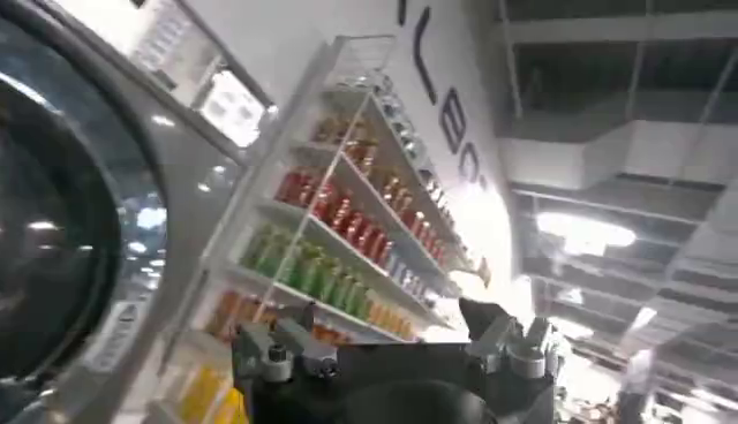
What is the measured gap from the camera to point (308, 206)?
5.675 feet

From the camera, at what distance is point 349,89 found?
1.786 meters

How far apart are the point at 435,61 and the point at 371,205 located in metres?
1.632

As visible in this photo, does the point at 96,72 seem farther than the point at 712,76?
No

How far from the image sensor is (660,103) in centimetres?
438.4

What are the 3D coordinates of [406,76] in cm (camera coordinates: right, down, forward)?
(23.8, -103.3, 275.7)

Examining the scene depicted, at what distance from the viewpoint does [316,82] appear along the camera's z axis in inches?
74.64

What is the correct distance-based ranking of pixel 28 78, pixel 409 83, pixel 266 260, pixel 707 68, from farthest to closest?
pixel 707 68
pixel 409 83
pixel 266 260
pixel 28 78

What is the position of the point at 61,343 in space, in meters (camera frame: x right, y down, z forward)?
(-0.410, 0.163, 0.497)

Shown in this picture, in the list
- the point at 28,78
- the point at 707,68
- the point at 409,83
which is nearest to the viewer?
the point at 28,78

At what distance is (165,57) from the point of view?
19.60 inches

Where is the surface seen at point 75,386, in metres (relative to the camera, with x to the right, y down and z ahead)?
(-0.388, 0.217, 0.492)

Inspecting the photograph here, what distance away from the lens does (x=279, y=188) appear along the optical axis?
1.825 metres

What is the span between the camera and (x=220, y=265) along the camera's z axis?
162.5cm

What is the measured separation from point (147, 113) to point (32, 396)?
1.247 ft

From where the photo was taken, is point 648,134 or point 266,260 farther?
point 648,134

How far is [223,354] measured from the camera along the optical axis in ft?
5.159

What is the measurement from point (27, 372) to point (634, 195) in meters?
6.829

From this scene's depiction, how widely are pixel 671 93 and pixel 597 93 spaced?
75.9 centimetres

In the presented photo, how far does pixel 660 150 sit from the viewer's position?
15.442 ft

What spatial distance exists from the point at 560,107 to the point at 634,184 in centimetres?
196.0

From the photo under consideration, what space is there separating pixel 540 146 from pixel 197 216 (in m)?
5.046
